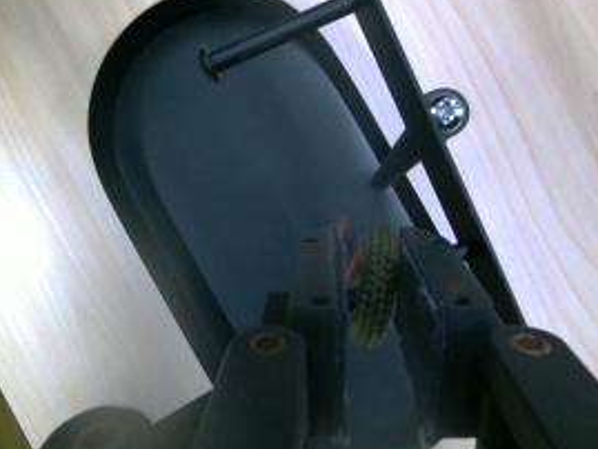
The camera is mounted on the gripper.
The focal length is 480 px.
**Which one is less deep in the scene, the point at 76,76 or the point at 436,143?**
When the point at 76,76 and the point at 436,143 are compared by distance to the camera, the closer is the point at 436,143.

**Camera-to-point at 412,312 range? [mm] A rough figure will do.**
In this image, the depth of the point at 412,312 is roughly 88 mm.

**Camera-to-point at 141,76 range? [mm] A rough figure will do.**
The point at 141,76 has a depth from the camera of 305 mm.

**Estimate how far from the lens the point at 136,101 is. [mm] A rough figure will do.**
The distance between the lens and the point at 136,101 is 306 mm.

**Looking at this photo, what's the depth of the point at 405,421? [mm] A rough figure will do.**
From the look of it, the point at 405,421 is 293 mm from the camera.

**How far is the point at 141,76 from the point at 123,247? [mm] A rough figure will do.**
The point at 141,76 and the point at 123,247 sit about 107 mm from each other.

